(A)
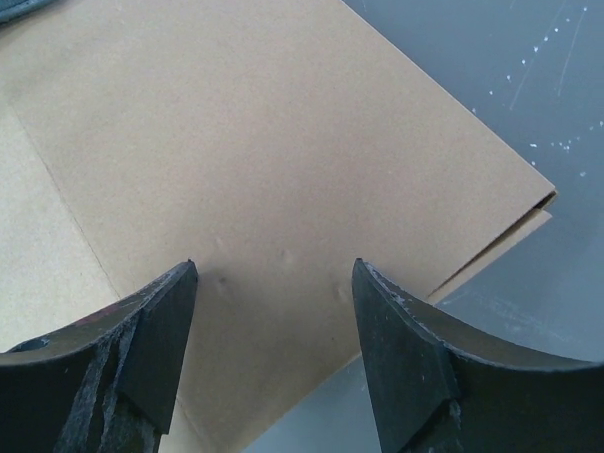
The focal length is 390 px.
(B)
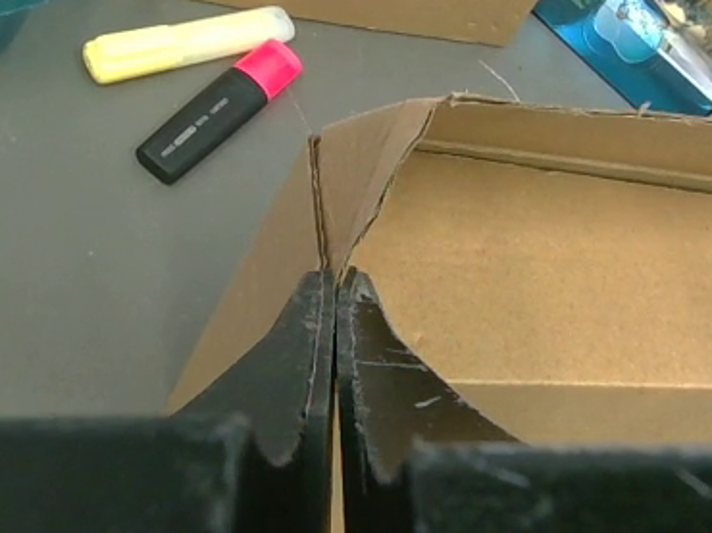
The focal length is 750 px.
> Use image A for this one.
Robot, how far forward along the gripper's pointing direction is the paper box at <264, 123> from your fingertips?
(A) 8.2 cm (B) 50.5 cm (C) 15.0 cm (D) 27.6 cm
A
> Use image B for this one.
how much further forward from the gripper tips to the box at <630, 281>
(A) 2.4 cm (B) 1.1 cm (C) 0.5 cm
A
